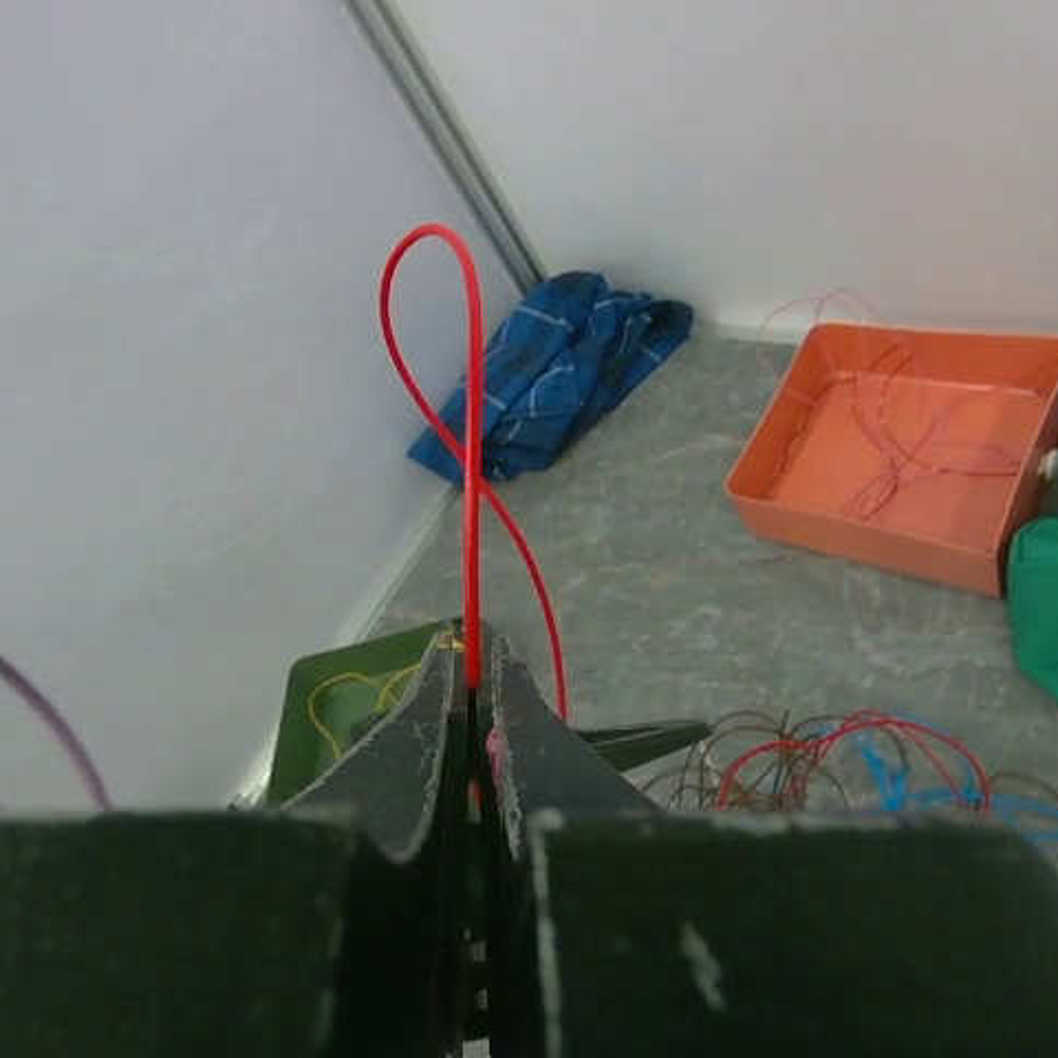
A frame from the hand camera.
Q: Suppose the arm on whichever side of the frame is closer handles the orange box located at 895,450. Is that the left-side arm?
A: no
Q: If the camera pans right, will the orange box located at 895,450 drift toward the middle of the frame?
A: yes
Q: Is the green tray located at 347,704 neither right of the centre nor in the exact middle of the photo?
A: yes
